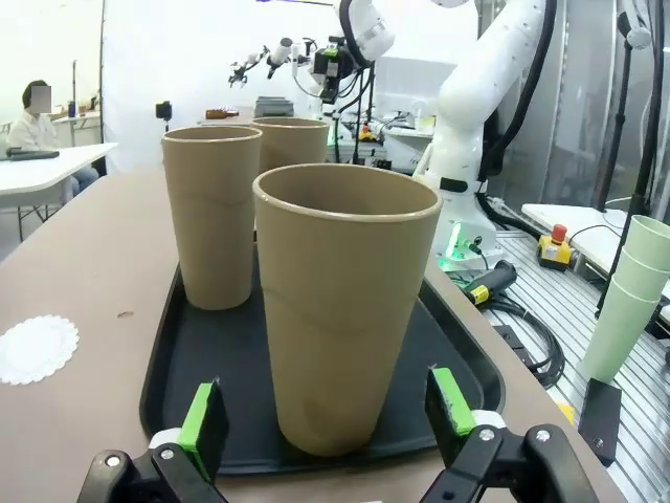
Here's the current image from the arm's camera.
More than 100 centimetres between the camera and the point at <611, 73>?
yes
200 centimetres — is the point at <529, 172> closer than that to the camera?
no
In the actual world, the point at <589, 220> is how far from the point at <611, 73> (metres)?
2.265
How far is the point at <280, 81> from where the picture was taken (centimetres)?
301.1
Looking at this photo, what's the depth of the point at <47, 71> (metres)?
3.409
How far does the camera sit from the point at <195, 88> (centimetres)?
282.6
